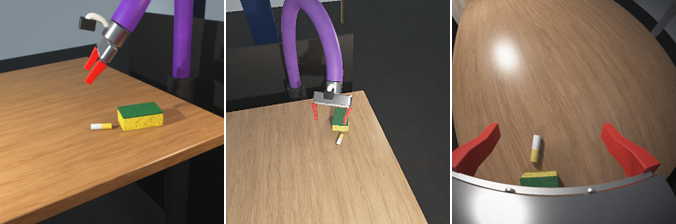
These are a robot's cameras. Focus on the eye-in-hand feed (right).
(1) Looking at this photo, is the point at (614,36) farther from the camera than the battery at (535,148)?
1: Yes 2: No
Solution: 1
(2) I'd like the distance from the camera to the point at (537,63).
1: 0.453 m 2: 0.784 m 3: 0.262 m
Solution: 3
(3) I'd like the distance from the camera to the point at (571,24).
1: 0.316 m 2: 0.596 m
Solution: 1
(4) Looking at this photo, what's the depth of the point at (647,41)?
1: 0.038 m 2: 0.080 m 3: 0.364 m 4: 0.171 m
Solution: 3
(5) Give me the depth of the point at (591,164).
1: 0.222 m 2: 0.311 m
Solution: 1
